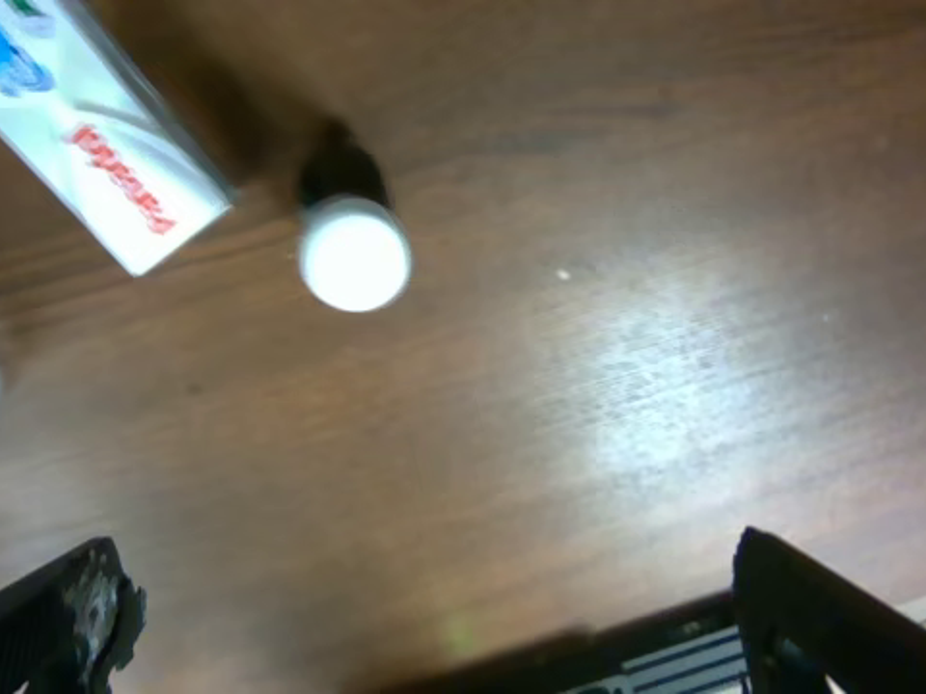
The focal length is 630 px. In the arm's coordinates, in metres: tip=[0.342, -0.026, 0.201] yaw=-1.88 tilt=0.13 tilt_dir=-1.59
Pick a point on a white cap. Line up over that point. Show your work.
White cap: at (354, 247)
Where the gripper would land: (351, 248)
Gap right in the picture: about -0.003 m
Gap up in the picture: about 0.028 m
Picture right, in the arm's axes = (cos(yaw), sin(yaw)) = (cos(-1.88), sin(-1.88)) = (-0.304, -0.953)
Picture up, in the arm's axes = (-sin(yaw), cos(yaw)) = (0.953, -0.304)
Move = gap right * picture right + gap up * picture up = -0.003 * (-0.304, -0.953) + 0.028 * (0.953, -0.304) = (0.028, -0.006) m
Goal = tip + move = (0.342, -0.026) + (0.028, -0.006) = (0.370, -0.032) m
Distance to move = sqrt(0.028^2 + (-0.006)^2) = 0.029 m
Lined up to begin with (within 0.02 m)? 0.029 >= 0.02, so no
